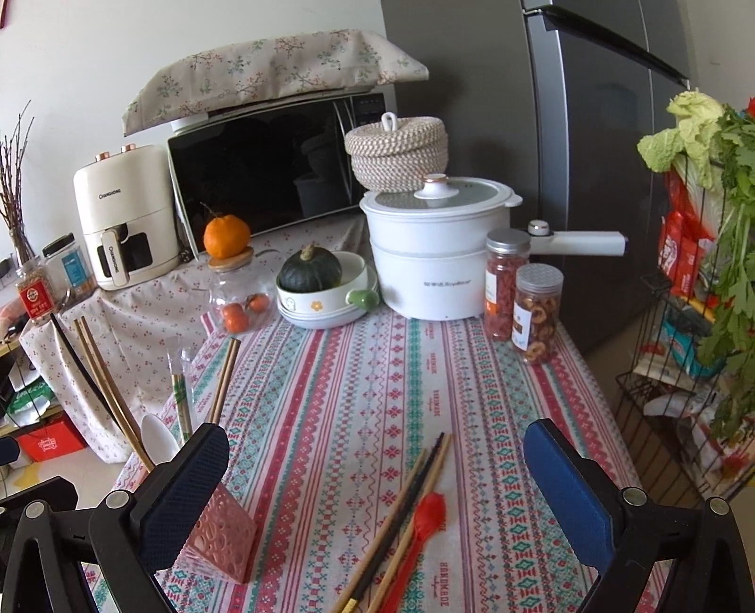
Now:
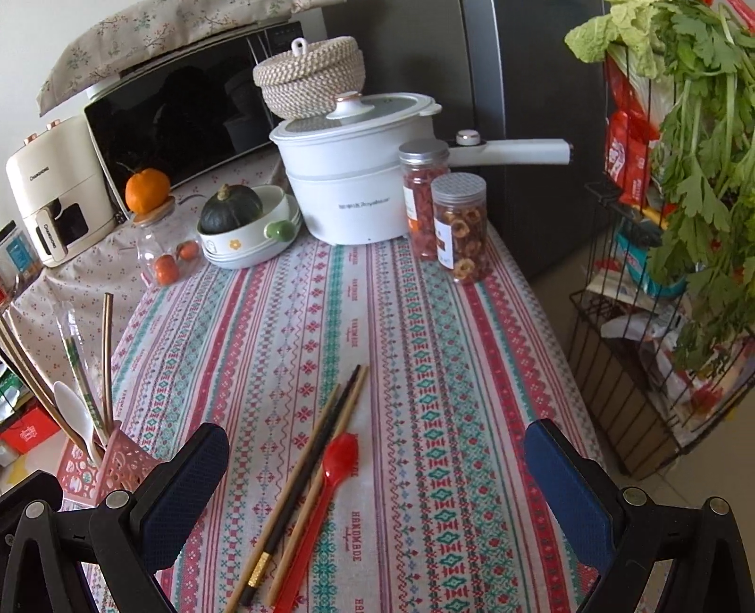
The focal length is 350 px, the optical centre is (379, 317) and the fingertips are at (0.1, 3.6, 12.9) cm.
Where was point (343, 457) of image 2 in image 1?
[431, 515]
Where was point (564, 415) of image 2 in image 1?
[622, 479]
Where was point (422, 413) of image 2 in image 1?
[502, 477]
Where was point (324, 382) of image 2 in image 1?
[410, 446]
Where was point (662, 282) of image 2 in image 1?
[709, 365]
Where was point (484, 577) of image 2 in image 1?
out of view
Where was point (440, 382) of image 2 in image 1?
[517, 451]
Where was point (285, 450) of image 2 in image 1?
[373, 505]
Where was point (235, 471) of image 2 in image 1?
[319, 523]
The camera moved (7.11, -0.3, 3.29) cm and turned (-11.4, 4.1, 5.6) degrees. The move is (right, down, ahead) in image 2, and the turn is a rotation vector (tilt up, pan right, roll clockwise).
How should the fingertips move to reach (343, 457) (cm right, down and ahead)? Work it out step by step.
Match in image 1: (431, 515)
Lens distortion: too large to triangulate
Depth by eye ≈ 27.1 cm
Right of the camera ≈ -3.0 cm
Down from the camera ≈ 11.6 cm
From the fingertips = (right, down, depth) - fingertips = (-3.0, 11.6, 27.1) - (0.1, 3.6, 12.9) = (-3.1, 8.0, 14.2) cm
Between the fingers? no
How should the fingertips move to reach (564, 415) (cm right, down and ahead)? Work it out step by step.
Match in image 1: (622, 479)
Lens distortion: too large to triangulate
Depth by eye ≈ 25.9 cm
Right of the camera ≈ 15.7 cm
Down from the camera ≈ 8.4 cm
From the fingertips = (right, down, depth) - fingertips = (15.7, 8.4, 25.9) - (0.1, 3.6, 12.9) = (15.6, 4.8, 13.0) cm
Between the fingers? no
